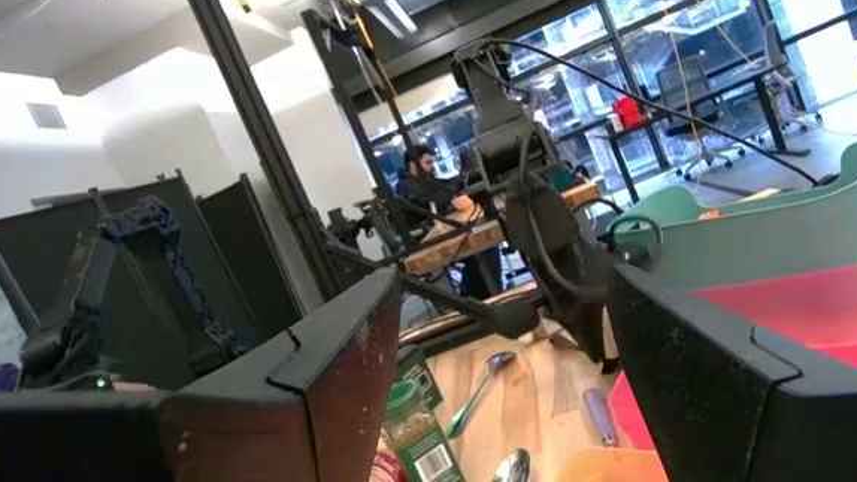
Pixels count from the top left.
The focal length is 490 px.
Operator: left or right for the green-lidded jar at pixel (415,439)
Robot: left
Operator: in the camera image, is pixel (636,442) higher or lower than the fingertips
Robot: lower
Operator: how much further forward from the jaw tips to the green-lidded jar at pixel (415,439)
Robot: 225 mm
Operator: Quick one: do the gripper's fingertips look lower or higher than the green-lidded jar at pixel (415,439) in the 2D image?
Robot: higher
